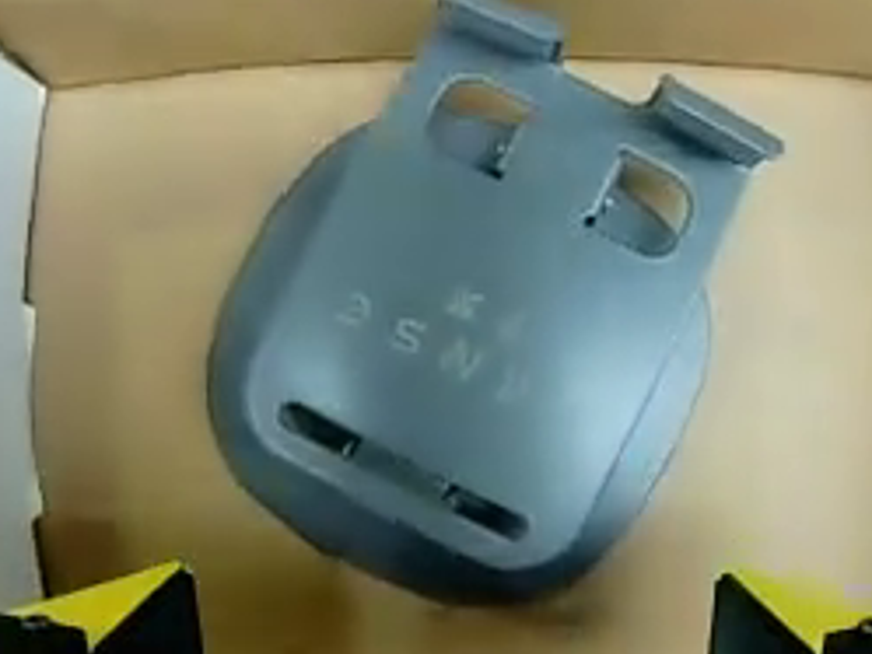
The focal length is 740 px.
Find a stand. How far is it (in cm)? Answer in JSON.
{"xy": [453, 351], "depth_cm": 10.7}
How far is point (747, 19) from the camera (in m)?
0.12
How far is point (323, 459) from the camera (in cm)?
10.8
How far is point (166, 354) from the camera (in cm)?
12.8
